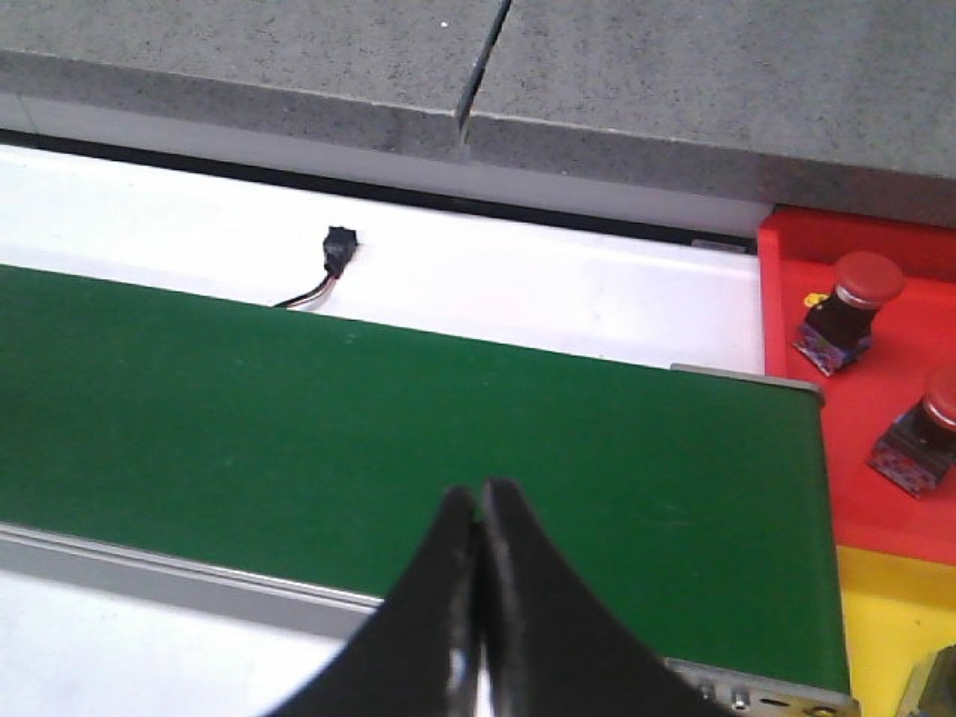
Question: Which side edge of the image is the yellow tray located at (898,598) close to, left or right?
Answer: right

Question: Would a gripper nudging the yellow tray located at (898,598) straight to the image's vertical midline push it left or right?
Answer: left

